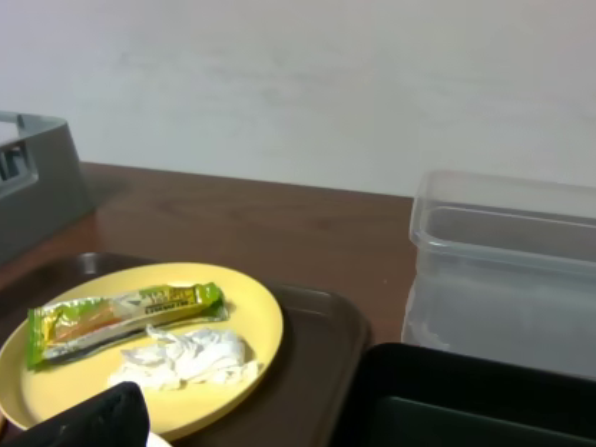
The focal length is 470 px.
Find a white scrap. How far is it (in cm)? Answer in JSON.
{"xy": [199, 357], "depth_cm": 31.4}
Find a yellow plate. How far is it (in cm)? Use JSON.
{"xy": [35, 394], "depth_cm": 29.2}
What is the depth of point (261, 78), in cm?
57.1
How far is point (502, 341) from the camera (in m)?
0.365
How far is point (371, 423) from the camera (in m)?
0.299
